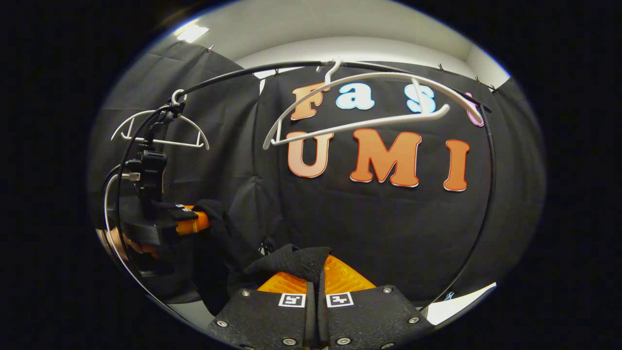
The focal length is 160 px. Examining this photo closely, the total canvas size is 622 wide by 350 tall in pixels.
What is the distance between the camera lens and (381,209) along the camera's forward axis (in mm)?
757

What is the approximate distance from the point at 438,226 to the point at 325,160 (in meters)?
0.804

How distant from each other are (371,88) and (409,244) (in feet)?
3.599

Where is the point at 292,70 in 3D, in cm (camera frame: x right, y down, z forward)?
(-17.8, -111.5, 109.1)

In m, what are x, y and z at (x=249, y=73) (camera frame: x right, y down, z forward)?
(-0.153, -0.288, 0.270)

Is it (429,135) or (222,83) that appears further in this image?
(222,83)

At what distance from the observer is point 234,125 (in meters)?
0.974

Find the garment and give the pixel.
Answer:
(291,260)

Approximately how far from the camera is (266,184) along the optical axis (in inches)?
42.81

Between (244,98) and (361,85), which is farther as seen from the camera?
(244,98)

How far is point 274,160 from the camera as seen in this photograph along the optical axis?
1.095 metres

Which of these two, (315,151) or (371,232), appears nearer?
(371,232)

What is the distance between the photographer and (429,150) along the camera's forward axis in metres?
0.644

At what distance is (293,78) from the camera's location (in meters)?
1.077

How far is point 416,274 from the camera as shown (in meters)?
0.608

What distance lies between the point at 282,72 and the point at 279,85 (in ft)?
0.676

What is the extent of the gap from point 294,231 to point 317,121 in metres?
0.857

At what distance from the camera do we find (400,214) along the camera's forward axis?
70.7cm
